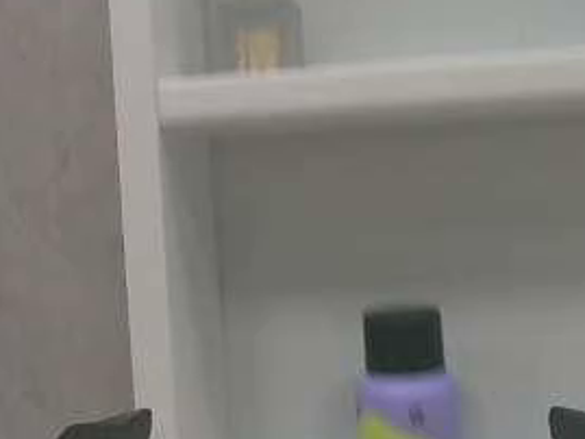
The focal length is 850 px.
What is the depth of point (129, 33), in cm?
33.6
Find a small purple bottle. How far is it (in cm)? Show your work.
Location: (407, 396)
Edges: (357, 404), (457, 400)
Apparent size = √((457 - 357)² + (404 - 400)²) = 100 px
True size ≈ 4.2 cm
Depth = focal length × true size / apparent size = 850 × 4.2 / 100 = 35.7 cm
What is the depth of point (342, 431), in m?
0.431
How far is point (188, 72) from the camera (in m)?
0.387
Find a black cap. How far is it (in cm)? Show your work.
Location: (403, 337)
Edges: (366, 340), (442, 340)
Apparent size = 442 - 366 = 76 px
True size ≈ 3.2 cm
Depth = focal length × true size / apparent size = 850 × 3.2 / 76 = 35.8 cm
